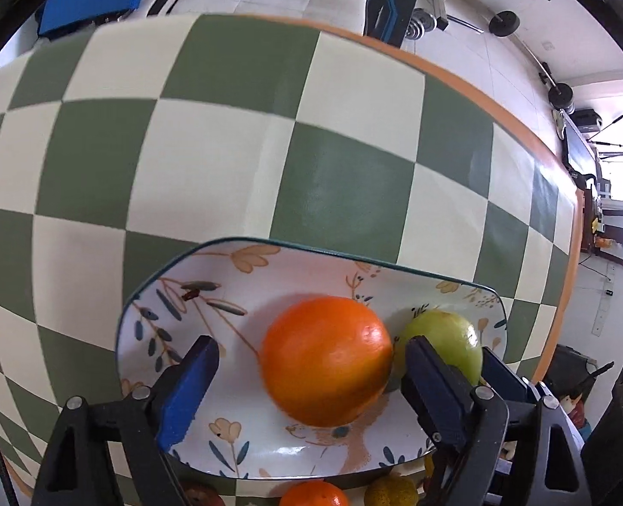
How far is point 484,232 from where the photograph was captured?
17.9 cm

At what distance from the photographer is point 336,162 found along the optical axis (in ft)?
0.462

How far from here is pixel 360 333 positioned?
0.341 feet

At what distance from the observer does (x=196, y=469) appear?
11.3 centimetres

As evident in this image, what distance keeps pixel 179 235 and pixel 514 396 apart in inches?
9.11

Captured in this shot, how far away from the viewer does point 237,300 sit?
12.7 cm

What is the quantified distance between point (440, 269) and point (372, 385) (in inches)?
4.10

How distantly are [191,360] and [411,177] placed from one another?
0.512ft

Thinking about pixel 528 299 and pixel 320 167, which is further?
pixel 528 299

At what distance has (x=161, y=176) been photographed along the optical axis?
0.118m

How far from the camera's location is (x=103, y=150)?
10.5cm

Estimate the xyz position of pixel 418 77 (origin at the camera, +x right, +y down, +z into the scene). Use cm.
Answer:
(7.5, -12.6, 14.6)

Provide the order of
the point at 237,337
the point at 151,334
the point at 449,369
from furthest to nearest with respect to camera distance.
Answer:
the point at 237,337 > the point at 151,334 > the point at 449,369

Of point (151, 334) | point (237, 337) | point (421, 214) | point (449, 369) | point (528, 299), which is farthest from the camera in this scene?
point (528, 299)

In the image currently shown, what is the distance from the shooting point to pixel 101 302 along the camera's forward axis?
0.116 metres

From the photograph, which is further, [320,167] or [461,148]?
[461,148]

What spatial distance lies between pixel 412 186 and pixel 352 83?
0.075m

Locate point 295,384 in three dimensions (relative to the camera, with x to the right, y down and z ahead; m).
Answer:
(-0.007, 0.054, 0.099)

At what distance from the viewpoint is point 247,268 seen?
0.118 m

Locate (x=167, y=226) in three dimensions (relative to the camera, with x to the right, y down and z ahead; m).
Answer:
(-0.075, -0.014, 0.123)

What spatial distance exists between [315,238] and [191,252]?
67 mm

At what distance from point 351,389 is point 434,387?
0.115ft
